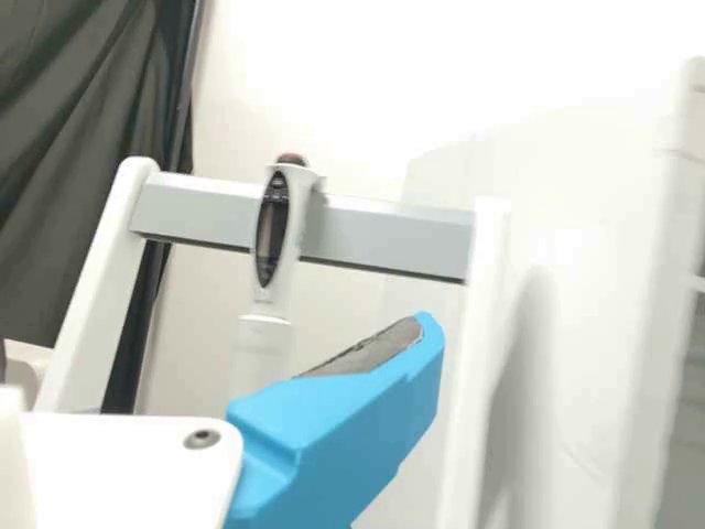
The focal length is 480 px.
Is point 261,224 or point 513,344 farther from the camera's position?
point 513,344

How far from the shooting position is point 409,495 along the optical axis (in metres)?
0.44

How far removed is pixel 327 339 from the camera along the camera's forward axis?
45.66 inches

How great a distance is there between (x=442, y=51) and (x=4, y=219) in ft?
3.41

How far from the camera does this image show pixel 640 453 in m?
0.26

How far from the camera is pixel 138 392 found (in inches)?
48.30

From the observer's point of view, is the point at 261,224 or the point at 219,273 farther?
the point at 219,273

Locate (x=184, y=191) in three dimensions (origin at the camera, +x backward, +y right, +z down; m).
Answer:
(-0.363, -0.130, -0.055)

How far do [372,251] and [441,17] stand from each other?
1.05m

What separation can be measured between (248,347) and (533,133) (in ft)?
0.87

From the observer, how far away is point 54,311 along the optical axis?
3.471ft

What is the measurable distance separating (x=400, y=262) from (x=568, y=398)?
0.13m

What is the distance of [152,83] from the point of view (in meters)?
1.19

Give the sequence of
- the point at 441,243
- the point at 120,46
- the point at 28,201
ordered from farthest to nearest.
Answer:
the point at 120,46
the point at 28,201
the point at 441,243

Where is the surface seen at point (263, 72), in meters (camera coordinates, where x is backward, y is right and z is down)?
(-1.263, -0.244, -0.503)

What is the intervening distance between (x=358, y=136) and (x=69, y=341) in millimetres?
971

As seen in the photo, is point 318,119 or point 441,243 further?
point 318,119

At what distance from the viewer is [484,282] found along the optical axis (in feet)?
1.01

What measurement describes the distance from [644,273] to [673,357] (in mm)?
50

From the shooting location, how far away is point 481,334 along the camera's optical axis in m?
0.30

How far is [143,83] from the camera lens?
1192mm

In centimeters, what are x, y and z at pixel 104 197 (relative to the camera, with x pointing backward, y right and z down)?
(-113.0, -58.9, -15.5)

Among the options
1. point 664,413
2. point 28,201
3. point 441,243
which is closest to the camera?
point 664,413
